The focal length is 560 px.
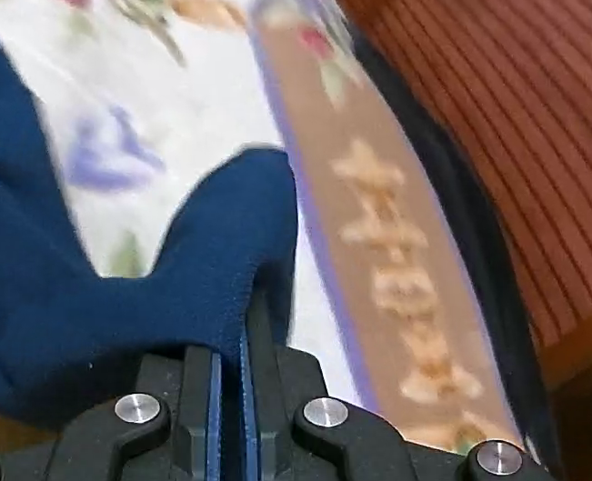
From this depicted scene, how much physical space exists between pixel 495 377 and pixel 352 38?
1.673 ft

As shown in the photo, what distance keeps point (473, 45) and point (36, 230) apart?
2.212 feet

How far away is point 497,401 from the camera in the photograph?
426 millimetres

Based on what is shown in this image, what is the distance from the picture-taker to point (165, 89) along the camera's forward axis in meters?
0.472

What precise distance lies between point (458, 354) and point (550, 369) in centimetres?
18.5

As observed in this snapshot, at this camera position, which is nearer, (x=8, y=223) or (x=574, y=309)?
(x=8, y=223)

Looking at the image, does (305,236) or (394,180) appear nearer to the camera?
(305,236)

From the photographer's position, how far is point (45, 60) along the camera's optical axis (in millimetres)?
397

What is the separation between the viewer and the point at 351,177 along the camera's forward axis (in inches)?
19.58

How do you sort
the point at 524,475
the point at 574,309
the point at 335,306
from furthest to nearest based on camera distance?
the point at 574,309 > the point at 335,306 > the point at 524,475

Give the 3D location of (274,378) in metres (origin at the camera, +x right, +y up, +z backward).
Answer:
(-0.003, -0.022, -0.089)

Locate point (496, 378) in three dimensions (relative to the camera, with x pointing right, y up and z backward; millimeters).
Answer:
(170, -119, -443)

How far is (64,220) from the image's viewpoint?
0.866ft

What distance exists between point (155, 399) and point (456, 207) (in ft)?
1.726

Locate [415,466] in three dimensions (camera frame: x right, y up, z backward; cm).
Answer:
(1.8, -3.3, -7.5)

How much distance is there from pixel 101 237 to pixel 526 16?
0.613 m

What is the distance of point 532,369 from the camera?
1.695 ft

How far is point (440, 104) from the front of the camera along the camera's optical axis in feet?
2.524

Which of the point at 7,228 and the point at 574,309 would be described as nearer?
the point at 7,228

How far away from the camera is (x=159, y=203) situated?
38.7cm

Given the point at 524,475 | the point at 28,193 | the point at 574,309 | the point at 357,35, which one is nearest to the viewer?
the point at 524,475

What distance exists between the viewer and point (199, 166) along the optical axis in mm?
430

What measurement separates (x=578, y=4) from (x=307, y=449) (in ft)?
2.301
